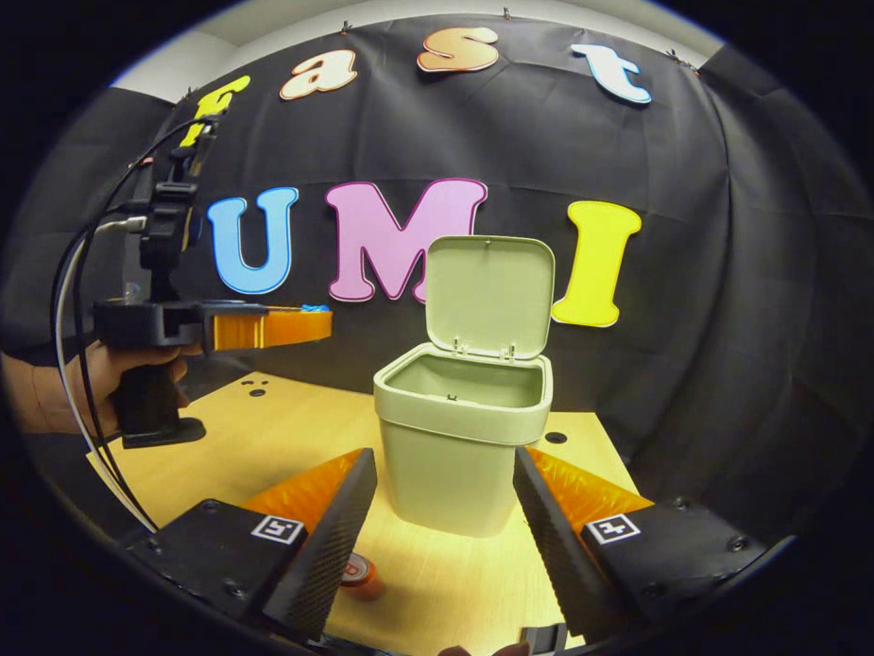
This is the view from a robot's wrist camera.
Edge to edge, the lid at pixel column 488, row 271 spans nineteen centimetres.
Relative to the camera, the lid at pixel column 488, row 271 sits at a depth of forty-three centimetres.
